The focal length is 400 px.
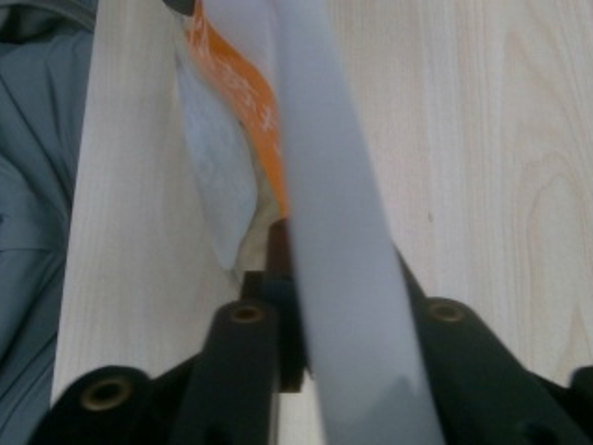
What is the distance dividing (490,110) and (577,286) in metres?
0.103

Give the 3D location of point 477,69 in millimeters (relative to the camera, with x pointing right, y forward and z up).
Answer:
(103, 232, 88)

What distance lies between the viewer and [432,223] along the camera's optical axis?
0.213 meters

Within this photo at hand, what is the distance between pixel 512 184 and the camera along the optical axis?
0.218m

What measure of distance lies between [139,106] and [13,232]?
110 mm

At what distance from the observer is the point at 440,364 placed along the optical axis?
62 mm

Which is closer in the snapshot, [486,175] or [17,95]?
[486,175]

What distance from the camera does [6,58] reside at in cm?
29.8

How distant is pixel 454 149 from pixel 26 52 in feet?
1.041

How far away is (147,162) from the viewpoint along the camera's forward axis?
0.718 ft

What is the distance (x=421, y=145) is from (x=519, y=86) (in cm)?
6.8

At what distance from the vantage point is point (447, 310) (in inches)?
2.90

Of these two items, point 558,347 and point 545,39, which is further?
point 545,39

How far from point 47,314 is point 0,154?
107mm

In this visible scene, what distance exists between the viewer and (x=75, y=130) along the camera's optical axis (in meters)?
0.278

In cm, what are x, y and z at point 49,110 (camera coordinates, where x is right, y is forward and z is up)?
(-17.6, 28.1, 8.0)

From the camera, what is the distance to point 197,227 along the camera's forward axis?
211 millimetres

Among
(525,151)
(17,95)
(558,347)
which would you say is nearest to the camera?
(558,347)

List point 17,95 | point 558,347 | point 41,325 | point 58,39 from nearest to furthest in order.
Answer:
point 558,347, point 41,325, point 17,95, point 58,39

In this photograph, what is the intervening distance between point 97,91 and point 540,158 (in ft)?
0.821

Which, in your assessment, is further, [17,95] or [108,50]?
[17,95]

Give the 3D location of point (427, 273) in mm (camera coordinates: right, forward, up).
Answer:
(66, 207, -26)

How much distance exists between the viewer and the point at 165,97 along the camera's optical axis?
22.7cm
